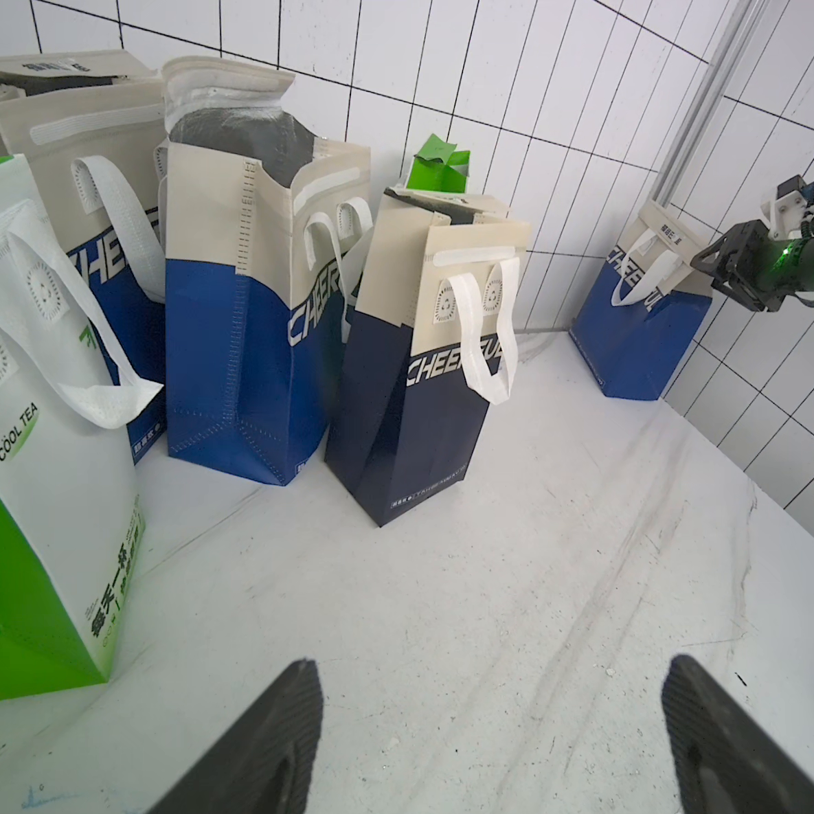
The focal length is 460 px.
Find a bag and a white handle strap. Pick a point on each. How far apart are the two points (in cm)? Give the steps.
Bag: pixel (430, 350), depth ≈ 36.6 cm
White handle strap: pixel (100, 181), depth ≈ 31.8 cm
Difference across the image ≈ 24.6 cm
Depth difference = 36.6 - 31.8 = 4.8 cm
Total distance = √(difference across the image² + depth difference²) = √(24.6² + 4.8²) = 25.1 cm
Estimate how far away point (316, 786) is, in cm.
29.7
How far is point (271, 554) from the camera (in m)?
0.398
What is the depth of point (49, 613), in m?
0.250
